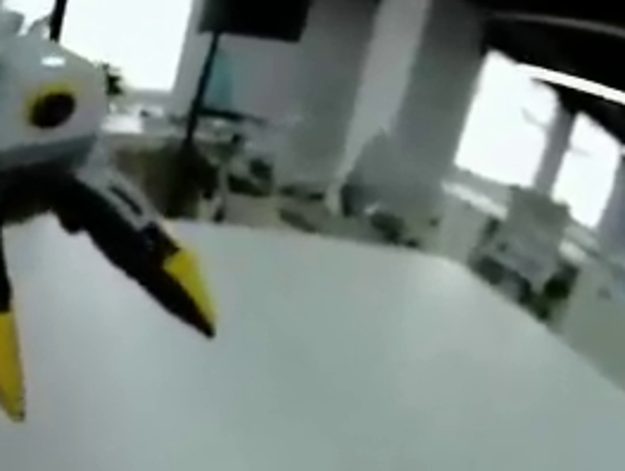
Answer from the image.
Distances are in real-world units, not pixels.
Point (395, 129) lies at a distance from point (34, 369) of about 3.7 m.
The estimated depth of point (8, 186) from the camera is 0.2 m.
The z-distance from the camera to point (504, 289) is 3.1 m.
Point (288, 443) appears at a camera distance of 0.4 m.
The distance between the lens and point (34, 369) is 0.4 m.
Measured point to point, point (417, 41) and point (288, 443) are 3.8 m apart.
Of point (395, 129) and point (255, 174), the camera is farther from point (395, 129).
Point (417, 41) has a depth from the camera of 3.7 m.
